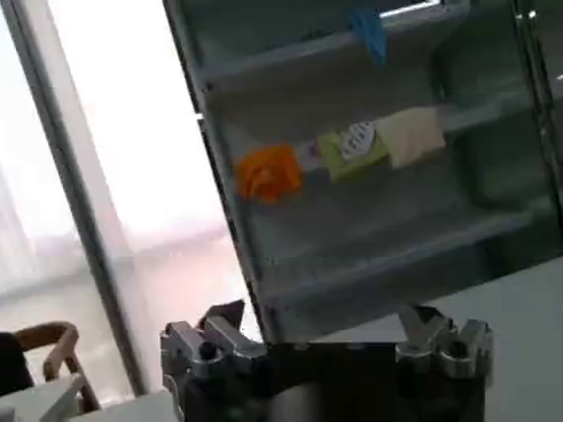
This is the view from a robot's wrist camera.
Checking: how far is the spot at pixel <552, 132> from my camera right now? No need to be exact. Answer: 107 centimetres.
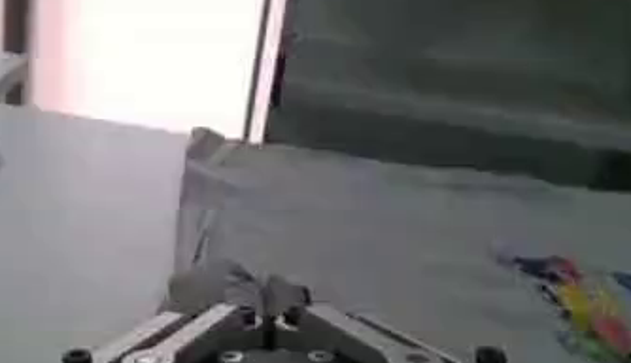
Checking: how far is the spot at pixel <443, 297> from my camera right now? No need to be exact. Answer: 45 centimetres.
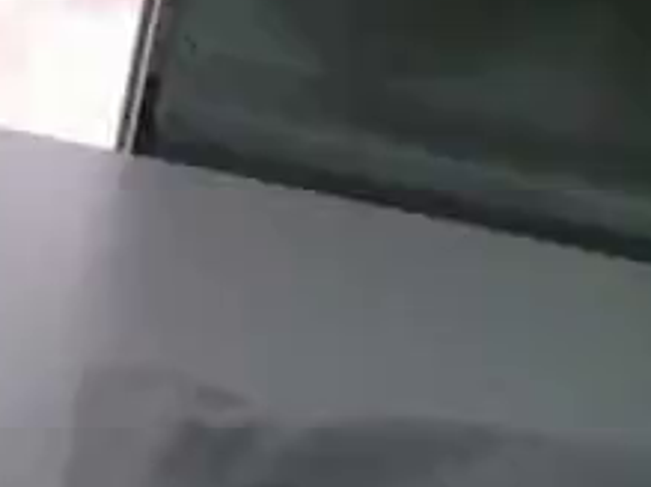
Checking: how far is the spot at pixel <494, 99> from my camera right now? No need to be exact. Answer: 159 centimetres.
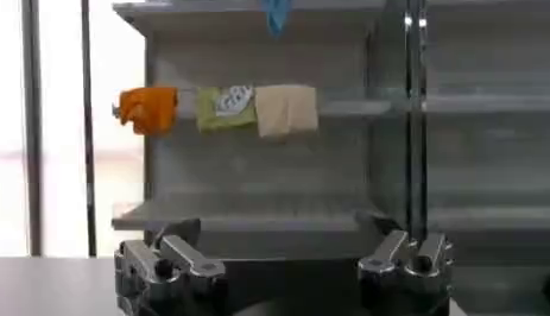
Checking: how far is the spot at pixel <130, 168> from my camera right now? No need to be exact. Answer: 187 centimetres.
